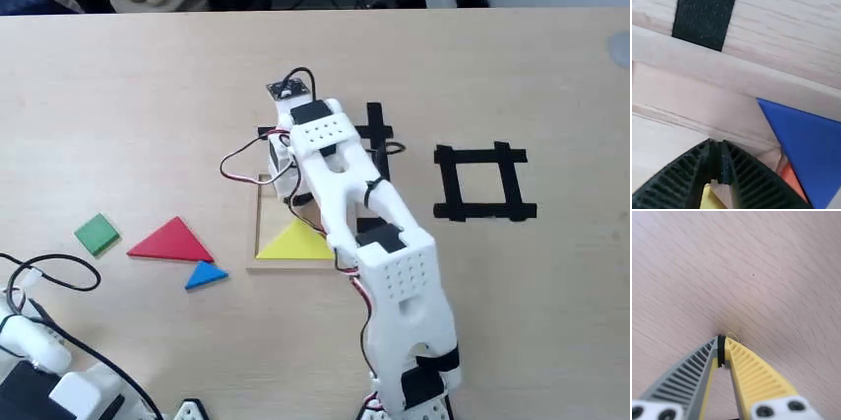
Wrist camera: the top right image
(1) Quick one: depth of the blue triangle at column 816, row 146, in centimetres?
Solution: Close to 11.3 cm.
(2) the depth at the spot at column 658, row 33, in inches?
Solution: Roughly 4.0 in.
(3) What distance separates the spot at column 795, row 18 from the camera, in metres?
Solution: The depth is 0.097 m.
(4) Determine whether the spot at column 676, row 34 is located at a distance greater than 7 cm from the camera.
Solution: yes
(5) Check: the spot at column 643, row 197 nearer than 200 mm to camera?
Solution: yes
